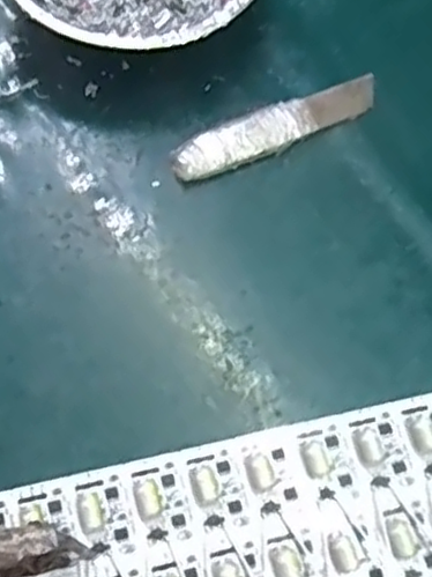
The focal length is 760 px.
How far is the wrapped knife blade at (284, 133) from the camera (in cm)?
35.0
